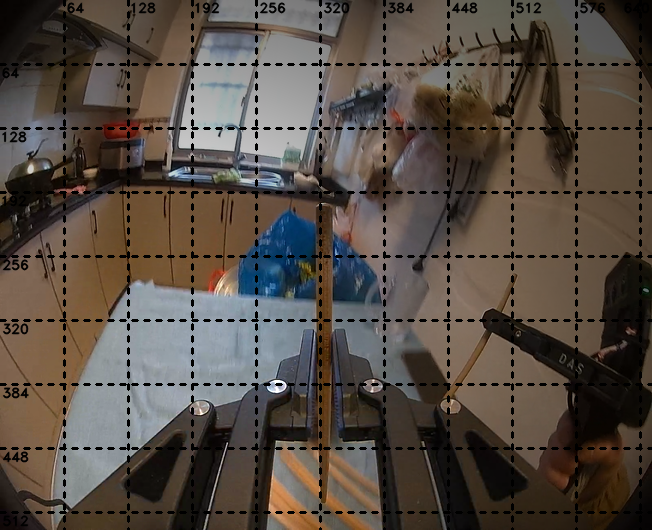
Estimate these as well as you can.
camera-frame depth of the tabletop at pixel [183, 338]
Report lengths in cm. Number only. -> 40.6
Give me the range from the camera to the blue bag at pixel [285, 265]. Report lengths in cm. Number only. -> 84.5
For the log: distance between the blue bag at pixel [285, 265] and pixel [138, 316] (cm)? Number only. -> 51.9
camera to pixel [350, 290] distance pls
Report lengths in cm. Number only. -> 73.5
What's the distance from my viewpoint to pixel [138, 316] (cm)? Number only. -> 40.6
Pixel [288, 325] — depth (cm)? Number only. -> 52.6
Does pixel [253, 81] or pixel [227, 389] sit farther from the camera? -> pixel [253, 81]
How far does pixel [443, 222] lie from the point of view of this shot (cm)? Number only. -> 69.0
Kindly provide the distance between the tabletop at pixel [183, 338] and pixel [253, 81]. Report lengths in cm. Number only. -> 194.7
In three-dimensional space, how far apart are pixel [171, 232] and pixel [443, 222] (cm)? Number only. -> 145.3
